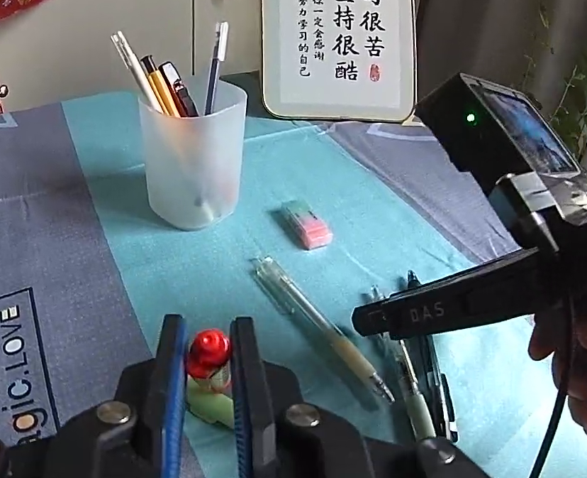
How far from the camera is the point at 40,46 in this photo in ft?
1.842

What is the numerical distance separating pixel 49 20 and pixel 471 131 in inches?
26.01

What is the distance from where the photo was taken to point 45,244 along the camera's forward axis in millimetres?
285

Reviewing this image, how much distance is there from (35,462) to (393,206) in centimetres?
35.6

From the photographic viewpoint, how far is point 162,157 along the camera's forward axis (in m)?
0.284

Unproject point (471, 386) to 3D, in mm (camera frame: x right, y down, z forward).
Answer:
(116, 93, 250)

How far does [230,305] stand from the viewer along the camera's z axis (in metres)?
0.274

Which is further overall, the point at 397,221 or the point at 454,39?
the point at 454,39

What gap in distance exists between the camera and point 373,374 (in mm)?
243

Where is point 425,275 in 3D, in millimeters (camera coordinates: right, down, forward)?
(101, 28, 320)

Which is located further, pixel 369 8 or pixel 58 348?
pixel 369 8

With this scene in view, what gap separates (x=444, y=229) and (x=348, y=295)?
12.8cm

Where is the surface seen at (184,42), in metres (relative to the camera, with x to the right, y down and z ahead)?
(-0.183, -0.347, 0.694)

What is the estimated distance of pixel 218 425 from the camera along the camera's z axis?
8.29 inches

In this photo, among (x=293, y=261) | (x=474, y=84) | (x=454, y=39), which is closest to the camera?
(x=474, y=84)

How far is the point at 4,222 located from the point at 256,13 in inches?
24.12

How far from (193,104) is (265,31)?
7.50 inches

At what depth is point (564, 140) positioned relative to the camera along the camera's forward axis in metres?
0.672

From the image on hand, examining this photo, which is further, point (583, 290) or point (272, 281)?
point (272, 281)

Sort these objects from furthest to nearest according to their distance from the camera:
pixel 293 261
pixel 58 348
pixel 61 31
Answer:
pixel 61 31
pixel 293 261
pixel 58 348

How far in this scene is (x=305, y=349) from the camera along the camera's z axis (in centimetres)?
25.7

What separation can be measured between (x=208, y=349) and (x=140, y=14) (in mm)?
684

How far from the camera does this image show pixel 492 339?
28.0 cm
